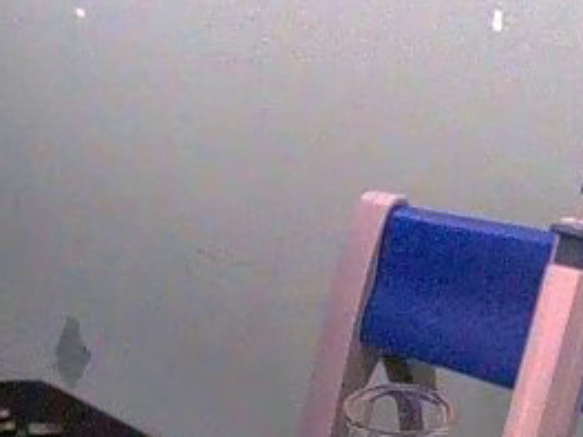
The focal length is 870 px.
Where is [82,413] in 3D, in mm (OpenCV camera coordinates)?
(-204, 192, 848)

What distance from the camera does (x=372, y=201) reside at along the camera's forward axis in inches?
16.93

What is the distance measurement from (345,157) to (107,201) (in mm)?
301

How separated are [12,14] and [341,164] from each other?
0.459 metres

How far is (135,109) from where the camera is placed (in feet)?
2.495

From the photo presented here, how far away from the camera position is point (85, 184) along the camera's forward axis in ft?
2.743

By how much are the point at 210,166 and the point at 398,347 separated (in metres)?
0.330

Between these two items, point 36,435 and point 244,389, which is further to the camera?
point 244,389

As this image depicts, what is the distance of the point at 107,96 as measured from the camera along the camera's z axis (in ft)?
2.589

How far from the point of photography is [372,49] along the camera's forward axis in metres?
0.566

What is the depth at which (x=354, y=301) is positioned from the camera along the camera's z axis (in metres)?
0.420

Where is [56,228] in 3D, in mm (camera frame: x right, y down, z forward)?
(-234, 12, 885)

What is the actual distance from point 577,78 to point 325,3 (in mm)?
193

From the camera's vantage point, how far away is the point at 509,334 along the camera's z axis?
36.2 centimetres

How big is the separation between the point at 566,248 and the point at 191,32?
17.52 inches

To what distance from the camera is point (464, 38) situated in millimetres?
512

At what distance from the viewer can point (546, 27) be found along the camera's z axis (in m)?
0.473

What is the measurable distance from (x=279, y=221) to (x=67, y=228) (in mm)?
308

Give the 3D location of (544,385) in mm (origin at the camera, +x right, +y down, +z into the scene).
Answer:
(94, 62, 314)
